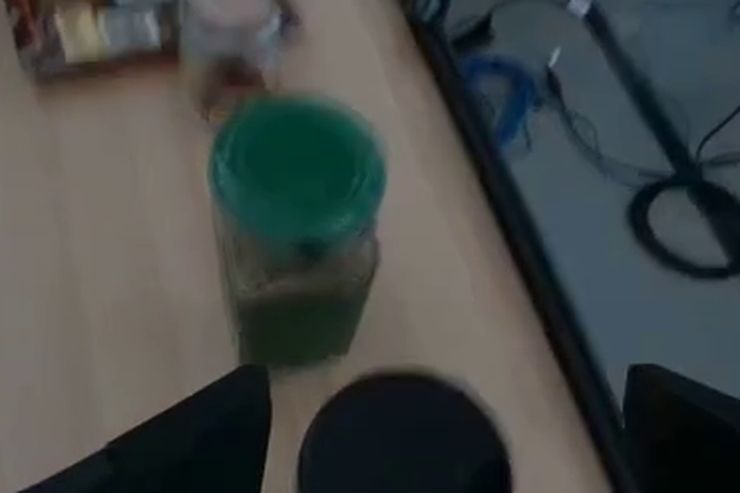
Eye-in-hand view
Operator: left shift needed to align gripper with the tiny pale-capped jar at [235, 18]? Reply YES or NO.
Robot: YES
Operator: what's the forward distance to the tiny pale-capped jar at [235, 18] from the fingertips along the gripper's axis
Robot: 17.6 centimeters ahead.
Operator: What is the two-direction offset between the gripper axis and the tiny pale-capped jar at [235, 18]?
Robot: Shift 7.1 centimeters to the left and 6.3 centimeters up.
